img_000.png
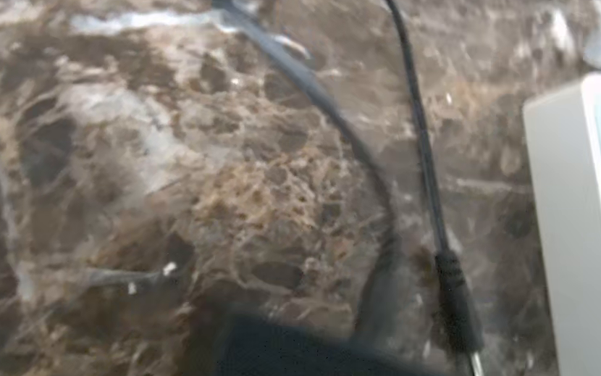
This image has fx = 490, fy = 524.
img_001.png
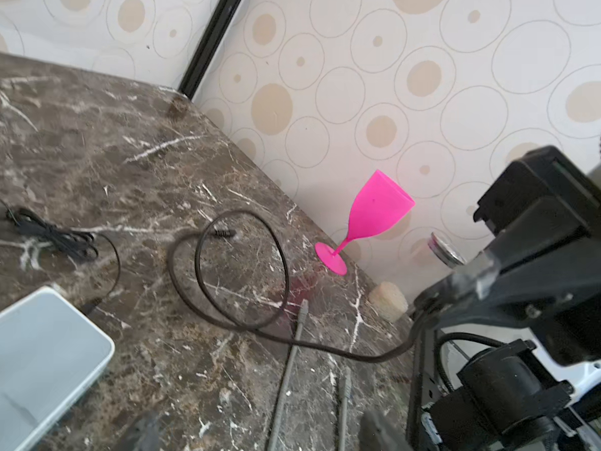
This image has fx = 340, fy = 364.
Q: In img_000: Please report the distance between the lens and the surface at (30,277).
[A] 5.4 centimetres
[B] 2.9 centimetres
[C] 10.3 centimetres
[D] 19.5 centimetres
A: C
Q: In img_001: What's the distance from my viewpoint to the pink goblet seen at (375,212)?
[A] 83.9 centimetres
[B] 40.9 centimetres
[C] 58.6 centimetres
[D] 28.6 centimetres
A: C
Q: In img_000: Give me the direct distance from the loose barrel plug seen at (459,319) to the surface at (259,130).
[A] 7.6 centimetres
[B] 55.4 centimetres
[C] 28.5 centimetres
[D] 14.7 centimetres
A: A
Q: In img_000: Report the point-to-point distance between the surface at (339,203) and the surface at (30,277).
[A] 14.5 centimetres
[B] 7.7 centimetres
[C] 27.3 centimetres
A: B
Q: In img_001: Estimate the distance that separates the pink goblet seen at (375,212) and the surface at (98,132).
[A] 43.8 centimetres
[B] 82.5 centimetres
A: A
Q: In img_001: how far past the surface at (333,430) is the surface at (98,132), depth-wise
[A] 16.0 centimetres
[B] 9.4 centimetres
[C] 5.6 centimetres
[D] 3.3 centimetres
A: B
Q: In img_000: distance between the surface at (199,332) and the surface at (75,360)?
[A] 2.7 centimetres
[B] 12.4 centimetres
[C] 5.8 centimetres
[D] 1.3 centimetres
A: A
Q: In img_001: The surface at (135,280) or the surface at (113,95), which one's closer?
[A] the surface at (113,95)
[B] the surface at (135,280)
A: B
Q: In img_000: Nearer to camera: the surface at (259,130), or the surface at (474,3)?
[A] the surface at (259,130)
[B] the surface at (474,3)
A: A
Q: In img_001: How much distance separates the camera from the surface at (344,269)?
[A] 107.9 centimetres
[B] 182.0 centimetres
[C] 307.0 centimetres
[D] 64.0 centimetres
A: D
